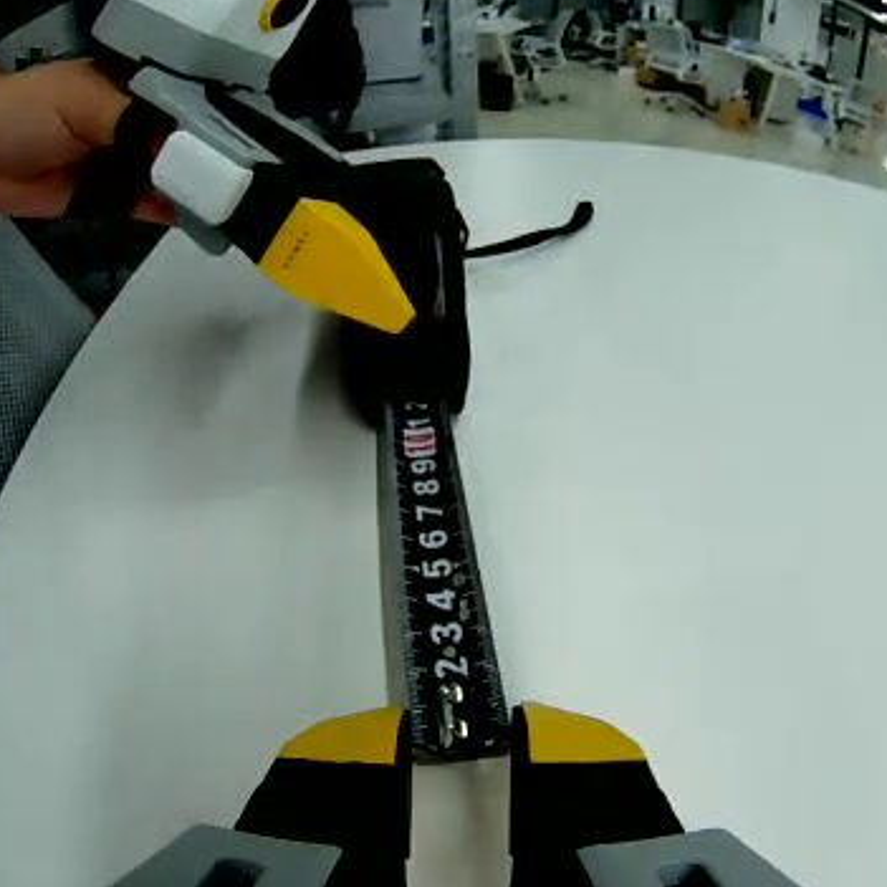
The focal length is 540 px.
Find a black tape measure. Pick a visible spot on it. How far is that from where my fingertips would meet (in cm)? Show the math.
Where the fingertips would meet: pixel (482, 682), depth ≈ 12.5 cm
Black tape measure: pixel (448, 655), depth ≈ 11.8 cm
Ahead = object depth − fingertip depth = 11.8 − 12.5 = -0.7 cm
Right of the fingertips ≈ -0.8 cm
Down from the fingertips ≈ -1.1 cm
Distance = √(ahead² + right² + down²) = √((-0.7)² + (-0.8)² + (-1.1)²) = 1.5 cm
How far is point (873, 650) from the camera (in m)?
0.133
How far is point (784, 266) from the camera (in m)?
0.300
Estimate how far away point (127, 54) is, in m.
0.123
